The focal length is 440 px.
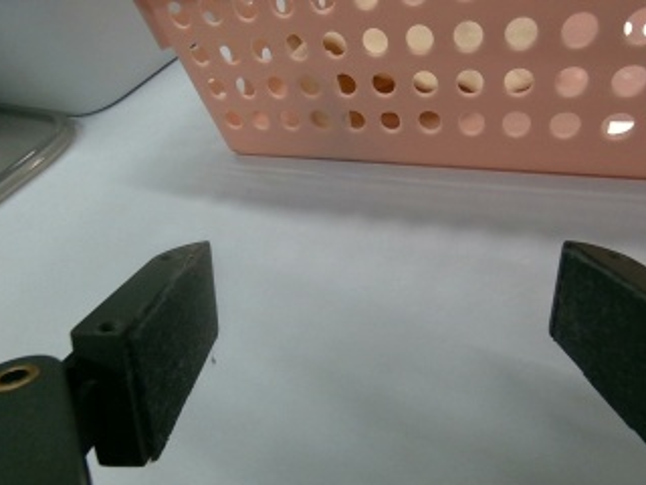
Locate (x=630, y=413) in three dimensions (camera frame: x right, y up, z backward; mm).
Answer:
(51, -29, -70)

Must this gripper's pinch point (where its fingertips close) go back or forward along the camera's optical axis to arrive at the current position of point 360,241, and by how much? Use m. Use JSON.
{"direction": "forward", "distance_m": 0.046}

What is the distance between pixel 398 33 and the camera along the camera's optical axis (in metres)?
0.135

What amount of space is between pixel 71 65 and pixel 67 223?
119 millimetres

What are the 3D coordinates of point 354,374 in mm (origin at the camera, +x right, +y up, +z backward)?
(9, -37, -123)

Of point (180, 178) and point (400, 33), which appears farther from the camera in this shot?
point (180, 178)

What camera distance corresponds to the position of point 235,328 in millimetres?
146

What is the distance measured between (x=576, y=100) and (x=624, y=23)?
0.080 ft

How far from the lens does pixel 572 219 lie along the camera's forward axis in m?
0.138

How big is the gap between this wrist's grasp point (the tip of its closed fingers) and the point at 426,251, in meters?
0.040

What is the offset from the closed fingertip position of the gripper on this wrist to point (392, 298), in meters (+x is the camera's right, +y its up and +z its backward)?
(0.007, -0.011, -0.025)

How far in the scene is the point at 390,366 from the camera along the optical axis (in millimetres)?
121

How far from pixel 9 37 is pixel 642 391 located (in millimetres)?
334

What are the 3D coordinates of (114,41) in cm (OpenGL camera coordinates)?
(-13.3, 12.9, -28.7)

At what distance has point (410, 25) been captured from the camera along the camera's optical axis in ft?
0.432

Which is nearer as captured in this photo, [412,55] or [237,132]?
[412,55]

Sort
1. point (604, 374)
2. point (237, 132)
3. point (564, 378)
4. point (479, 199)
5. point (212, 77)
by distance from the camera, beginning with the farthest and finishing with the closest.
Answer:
point (237, 132) → point (212, 77) → point (479, 199) → point (564, 378) → point (604, 374)

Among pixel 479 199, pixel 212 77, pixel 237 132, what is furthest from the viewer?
pixel 237 132

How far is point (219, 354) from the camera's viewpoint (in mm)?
140

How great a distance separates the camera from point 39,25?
0.841ft

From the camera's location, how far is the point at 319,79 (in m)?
0.161

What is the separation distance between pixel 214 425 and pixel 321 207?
0.088 meters

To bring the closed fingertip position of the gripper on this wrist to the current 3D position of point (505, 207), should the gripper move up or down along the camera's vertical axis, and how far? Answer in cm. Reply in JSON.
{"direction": "up", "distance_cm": 1.9}

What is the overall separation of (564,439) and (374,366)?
4.9 cm

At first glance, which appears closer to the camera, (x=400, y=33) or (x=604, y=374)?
(x=604, y=374)

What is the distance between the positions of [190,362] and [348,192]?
0.106m

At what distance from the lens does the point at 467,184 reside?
0.162 metres
